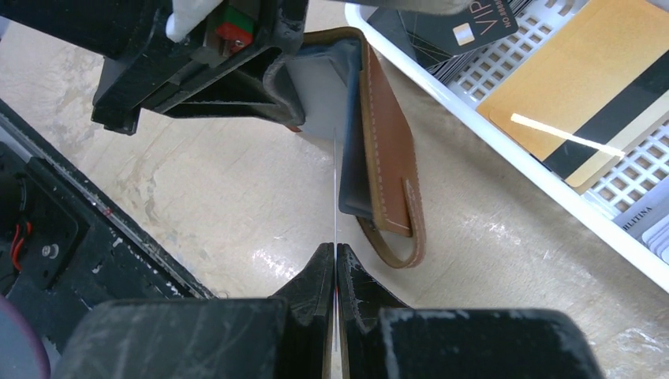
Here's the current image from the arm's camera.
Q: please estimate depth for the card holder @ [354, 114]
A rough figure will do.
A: 14 cm
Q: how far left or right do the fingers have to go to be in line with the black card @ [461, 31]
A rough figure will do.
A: Right by 7 cm
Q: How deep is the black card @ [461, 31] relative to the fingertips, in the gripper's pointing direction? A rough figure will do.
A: 11 cm
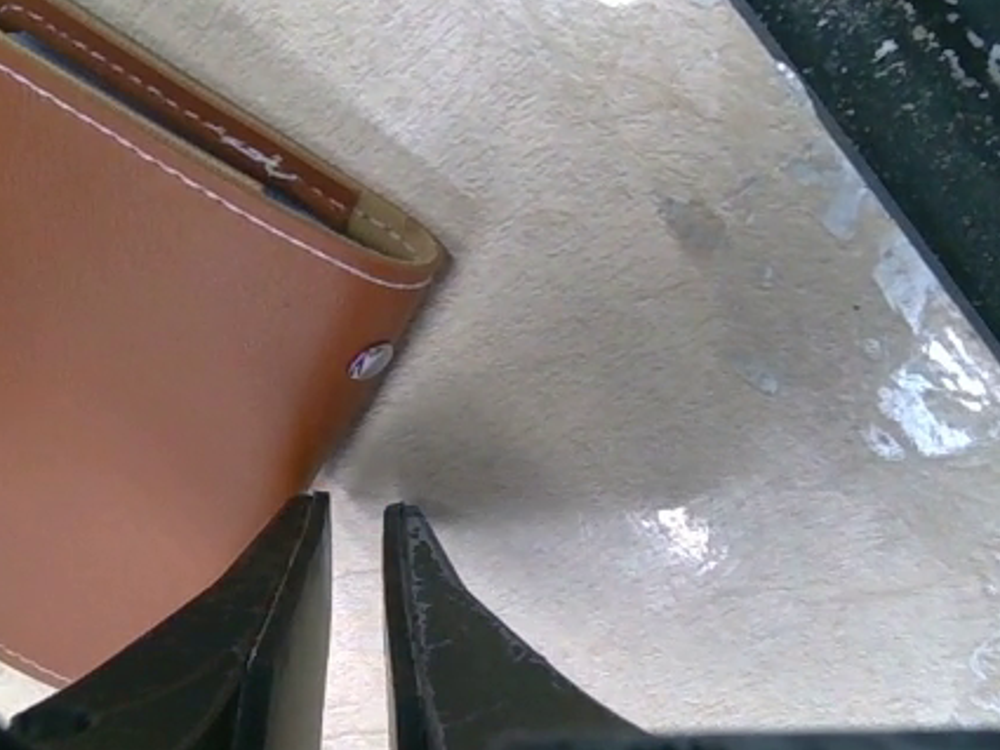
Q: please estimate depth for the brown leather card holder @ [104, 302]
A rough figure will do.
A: 13 cm
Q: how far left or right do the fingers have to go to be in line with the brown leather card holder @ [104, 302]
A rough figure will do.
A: Left by 3 cm
